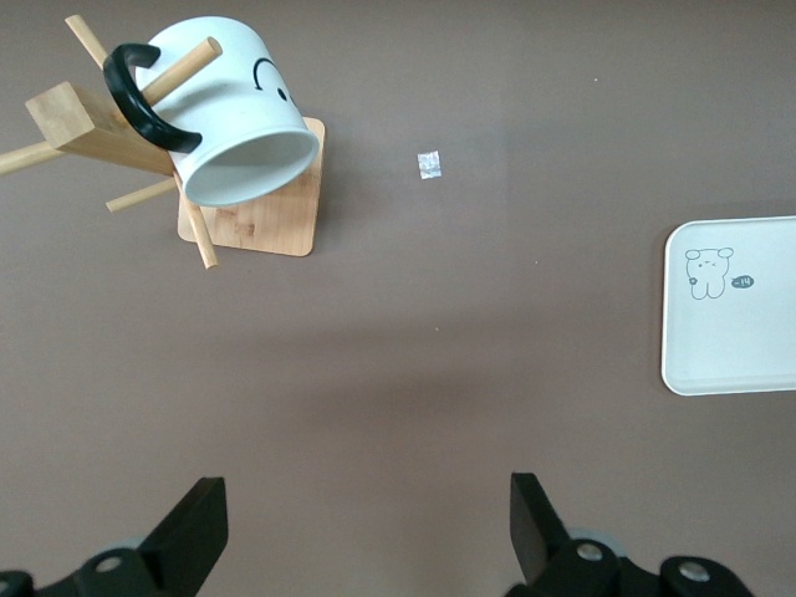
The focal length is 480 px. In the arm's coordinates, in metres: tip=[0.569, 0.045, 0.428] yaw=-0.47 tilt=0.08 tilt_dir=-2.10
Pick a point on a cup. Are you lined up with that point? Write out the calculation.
Cup: at (233, 131)
Going straight down, the gripper lands at: (395, 295)
Gap right in the picture ≈ -0.087 m
Gap up in the picture ≈ 0.143 m
Picture right, in the arm's axes = (cos(yaw), sin(yaw)) = (cos(-0.47), sin(-0.47)) = (0.892, -0.453)
Picture up, in the arm's axes = (-sin(yaw), cos(yaw)) = (0.453, 0.892)
Move = gap right × picture right + gap up × picture up = -0.087 × (0.892, -0.453) + 0.143 × (0.453, 0.892) = (-0.013, 0.167) m
Goal = tip + move = (0.569, 0.045) + (-0.013, 0.167) = (0.556, 0.212) m
Length of the move = √((-0.013)² + 0.167²) = 0.168 m
Lined up (within 0.02 m)? 0.168 ≥ 0.02, so no
